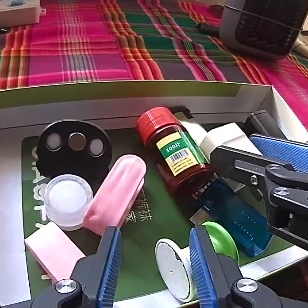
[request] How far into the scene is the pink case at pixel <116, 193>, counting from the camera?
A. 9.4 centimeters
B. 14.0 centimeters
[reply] B
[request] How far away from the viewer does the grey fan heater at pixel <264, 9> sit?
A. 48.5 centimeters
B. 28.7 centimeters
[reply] B
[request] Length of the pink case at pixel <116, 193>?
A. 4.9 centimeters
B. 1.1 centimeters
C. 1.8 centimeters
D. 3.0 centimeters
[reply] A
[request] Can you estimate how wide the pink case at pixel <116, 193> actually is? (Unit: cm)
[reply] 1.9 centimeters
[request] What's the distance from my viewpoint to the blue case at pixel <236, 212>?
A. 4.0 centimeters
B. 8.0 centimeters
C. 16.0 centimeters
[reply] C
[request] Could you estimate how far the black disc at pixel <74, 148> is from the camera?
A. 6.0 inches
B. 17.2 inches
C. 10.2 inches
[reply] A
